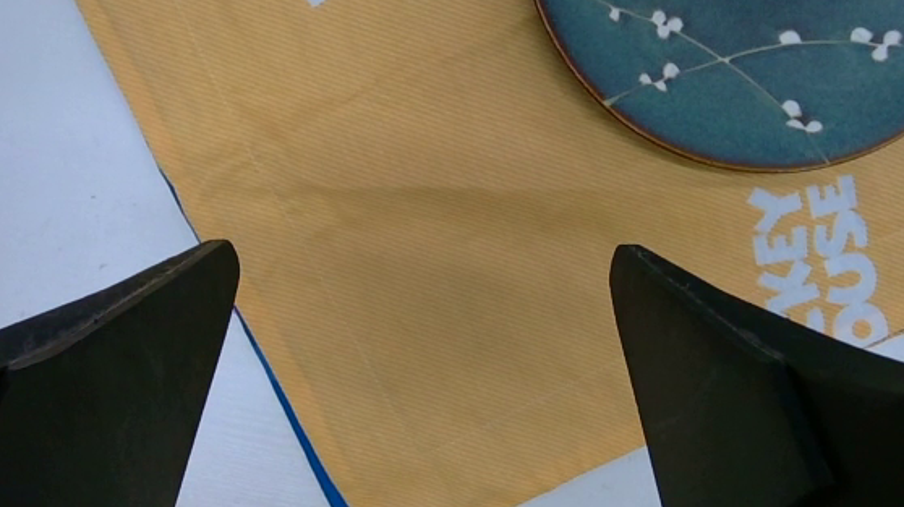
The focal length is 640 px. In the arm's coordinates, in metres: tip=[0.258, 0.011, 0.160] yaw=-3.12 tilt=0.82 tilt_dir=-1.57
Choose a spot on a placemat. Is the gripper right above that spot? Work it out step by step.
Placemat: at (423, 109)
Going straight down, the gripper lands at: (429, 201)
Offset right in the image ≈ -0.003 m
Offset up in the image ≈ 0.042 m
Image right, in the arm's axes = (cos(yaw), sin(yaw)) = (cos(-3.12), sin(-3.12)) = (-1.000, -0.022)
Image up, in the arm's axes = (-sin(yaw), cos(yaw)) = (0.022, -1.000)
Move = offset right * image right + offset up * image up = -0.003 * (-1.000, -0.022) + 0.042 * (0.022, -1.000) = (0.004, -0.042) m
Goal = tip + move = (0.258, 0.011) + (0.004, -0.042) = (0.262, -0.031) m
Distance to move = sqrt(0.004^2 + (-0.042)^2) = 0.042 m
Lined up (within 0.02 m)? 0.042 >= 0.02, so no
